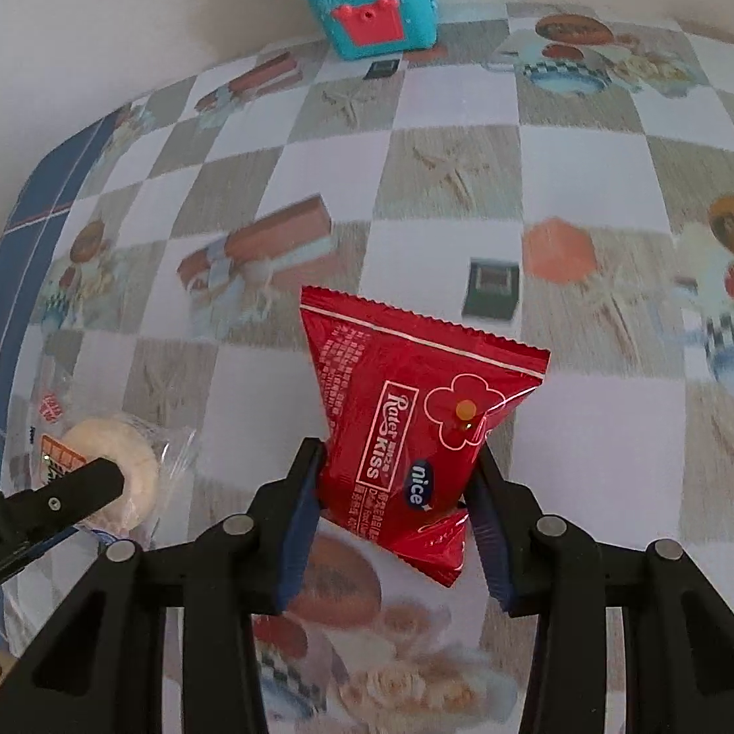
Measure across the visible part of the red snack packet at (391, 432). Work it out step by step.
Physical size ~ 6.3 cm
Opposite edges: (359, 536), (428, 317)
Size in pixels = sqrt((428 - 359)**2 + (536 - 317)**2) = 230 px
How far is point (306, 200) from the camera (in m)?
0.19
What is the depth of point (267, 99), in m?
0.24
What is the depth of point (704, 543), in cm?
9.9
